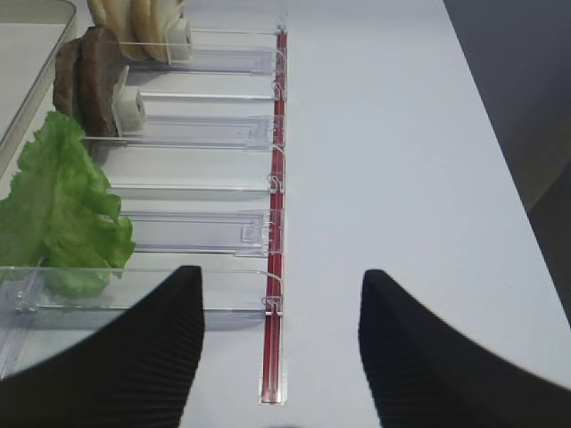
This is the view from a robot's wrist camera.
**Question:** What's the camera's distance to the point at column 429, row 53 in millimetres? Leave out the unit.
**Answer:** 441

**Question:** In this picture, how far from the camera is the point at column 80, row 286 in millimetres? Leave out the unit.
**Answer:** 267

**Question:** Estimate depth: the point at column 355, row 25. Give it in millimetres. Leave out the unit.
**Answer:** 466

**Question:** Find the depth of the point at column 463, row 245. Give it in millimetres. Leave out the unit.
**Answer:** 305

**Question:** In this picture, how far from the camera is the point at column 501, row 332 in millimetres? Leave out the unit.
**Answer:** 268

**Question:** How far off is the point at column 518, row 228 from whoever took this picture in millimetres? Leave out the unit.
**Answer:** 316

**Question:** is the point at column 308, row 376 closer than 100 mm to the camera
Reply YES or NO.
**Answer:** NO

**Question:** How far apart, point to point, are the point at column 463, row 245 and the point at column 308, row 376 in millimetres? Leave out the unit.
**Answer:** 142

